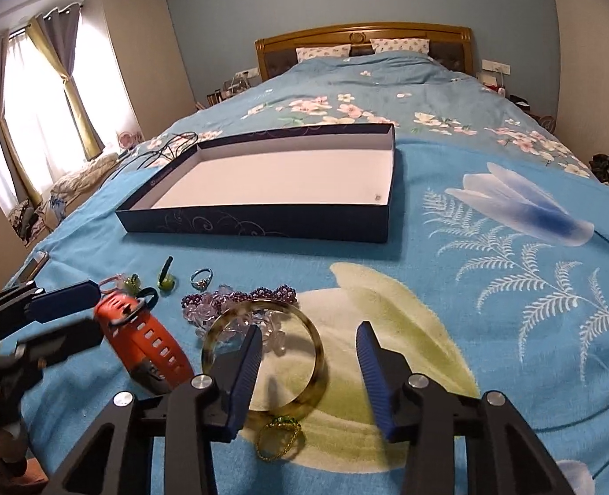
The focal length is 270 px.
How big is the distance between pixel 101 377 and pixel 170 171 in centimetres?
29.6

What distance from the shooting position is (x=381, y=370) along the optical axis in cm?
8.4

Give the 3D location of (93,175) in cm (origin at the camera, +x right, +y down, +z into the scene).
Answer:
(-172.5, -62.8, 166.5)

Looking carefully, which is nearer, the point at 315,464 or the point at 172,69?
the point at 315,464

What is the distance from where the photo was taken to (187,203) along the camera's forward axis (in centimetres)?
29.6

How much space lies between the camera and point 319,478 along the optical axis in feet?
0.277

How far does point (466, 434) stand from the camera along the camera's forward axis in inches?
2.22

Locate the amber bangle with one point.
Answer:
(264, 352)

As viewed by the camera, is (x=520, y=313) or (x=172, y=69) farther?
(x=172, y=69)

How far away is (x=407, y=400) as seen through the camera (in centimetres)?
6.9

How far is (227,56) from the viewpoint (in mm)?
2127

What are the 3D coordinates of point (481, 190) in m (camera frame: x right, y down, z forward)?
(0.169, -0.057, 0.216)

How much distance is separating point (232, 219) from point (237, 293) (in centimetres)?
7.6

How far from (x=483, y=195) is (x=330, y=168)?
163 mm

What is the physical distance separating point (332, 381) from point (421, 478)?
85 mm

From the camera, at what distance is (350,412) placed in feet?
0.349

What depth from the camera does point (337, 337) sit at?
14.0 centimetres

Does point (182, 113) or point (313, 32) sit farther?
point (182, 113)
